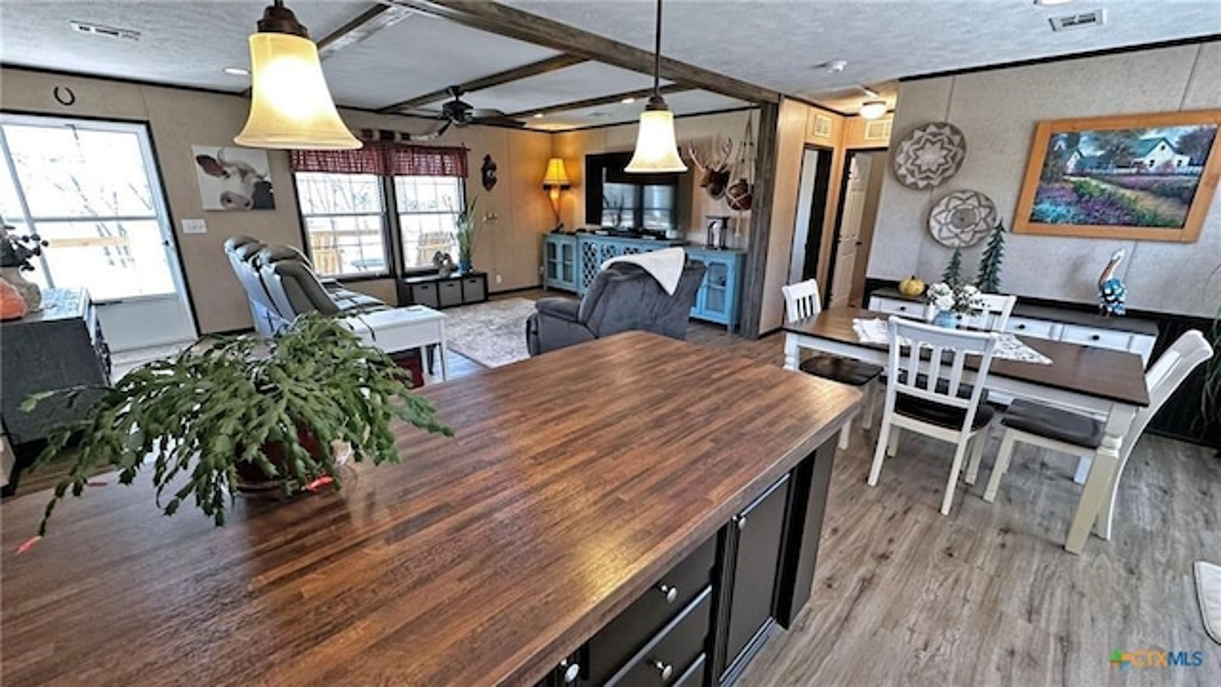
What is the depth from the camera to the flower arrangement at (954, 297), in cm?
264.2
